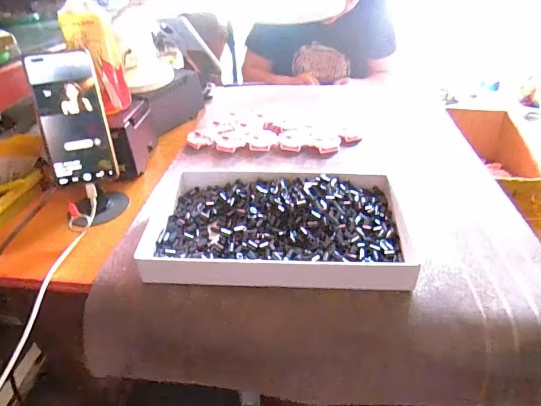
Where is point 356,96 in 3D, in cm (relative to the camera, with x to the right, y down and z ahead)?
(20.5, -25.3, 85.9)

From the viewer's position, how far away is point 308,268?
0.365 metres

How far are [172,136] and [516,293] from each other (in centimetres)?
60.7

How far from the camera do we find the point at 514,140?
1119 millimetres

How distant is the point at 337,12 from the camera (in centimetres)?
114.8

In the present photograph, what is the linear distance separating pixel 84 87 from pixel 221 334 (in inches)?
13.60

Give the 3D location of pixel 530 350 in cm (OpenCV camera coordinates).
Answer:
(23.7, 13.5, 33.0)

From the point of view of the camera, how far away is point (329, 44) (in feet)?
3.872

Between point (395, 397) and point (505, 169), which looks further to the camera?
point (505, 169)

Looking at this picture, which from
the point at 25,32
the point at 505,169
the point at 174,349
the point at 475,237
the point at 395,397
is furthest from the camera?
the point at 505,169

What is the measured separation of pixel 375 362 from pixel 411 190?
0.258 meters

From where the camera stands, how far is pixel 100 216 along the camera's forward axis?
494mm

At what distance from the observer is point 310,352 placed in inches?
13.79

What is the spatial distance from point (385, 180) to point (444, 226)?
0.093 m

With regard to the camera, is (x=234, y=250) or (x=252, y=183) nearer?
(x=234, y=250)

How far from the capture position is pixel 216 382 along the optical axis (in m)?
0.355

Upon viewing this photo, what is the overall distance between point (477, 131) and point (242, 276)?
47.15 inches

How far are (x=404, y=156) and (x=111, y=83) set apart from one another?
482mm

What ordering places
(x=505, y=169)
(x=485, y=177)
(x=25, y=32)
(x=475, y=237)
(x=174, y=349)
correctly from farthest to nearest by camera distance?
1. (x=505, y=169)
2. (x=25, y=32)
3. (x=485, y=177)
4. (x=475, y=237)
5. (x=174, y=349)

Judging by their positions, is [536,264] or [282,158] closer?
[536,264]

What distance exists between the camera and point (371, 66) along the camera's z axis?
118.1cm

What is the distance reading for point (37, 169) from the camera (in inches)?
23.31

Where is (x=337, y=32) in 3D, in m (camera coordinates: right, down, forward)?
(0.217, -0.549, 1.166)
